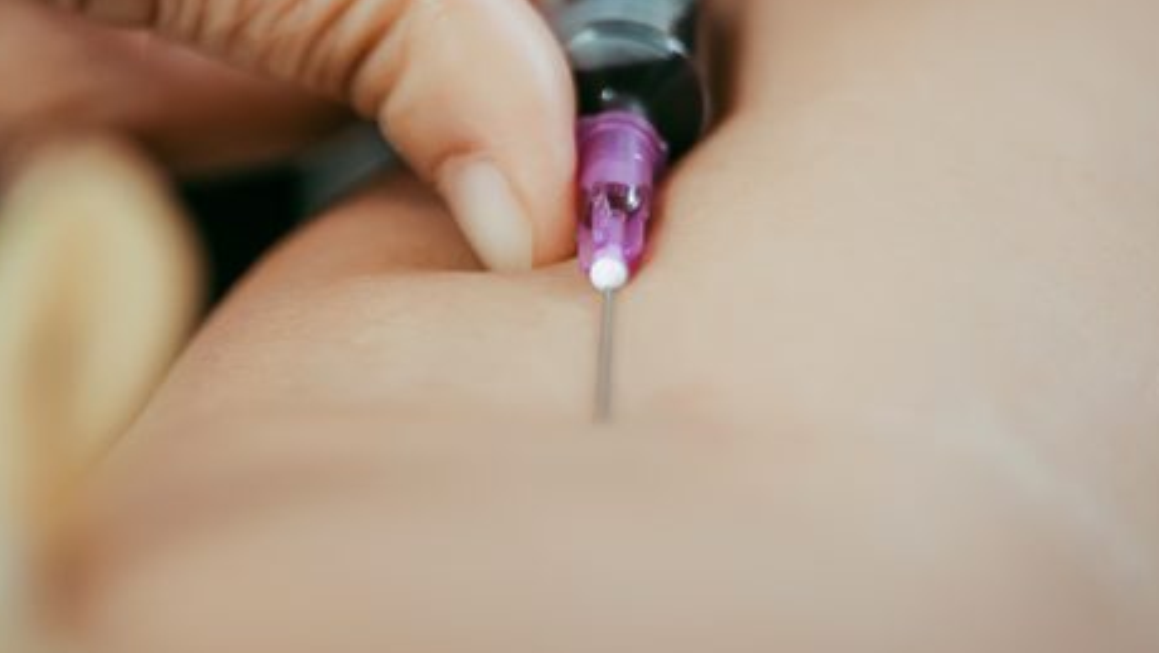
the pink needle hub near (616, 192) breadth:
7 millimeters.
